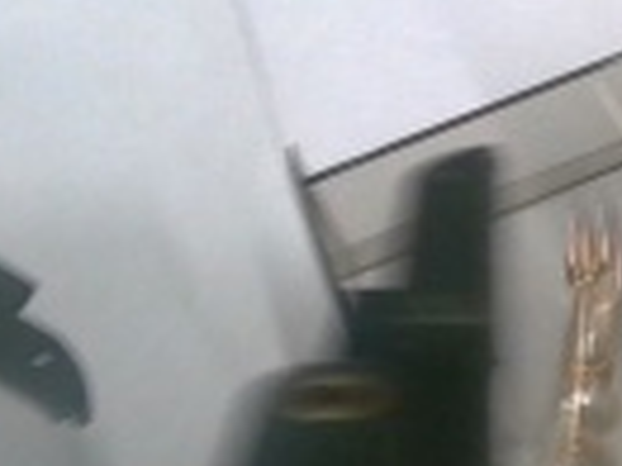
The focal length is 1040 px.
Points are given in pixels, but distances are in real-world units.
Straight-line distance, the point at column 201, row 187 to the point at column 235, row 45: 4.6 cm.
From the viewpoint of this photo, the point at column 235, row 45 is 27.1 cm away.
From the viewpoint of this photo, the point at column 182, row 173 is 24.9 cm away.
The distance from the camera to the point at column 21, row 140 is 26.8 cm.
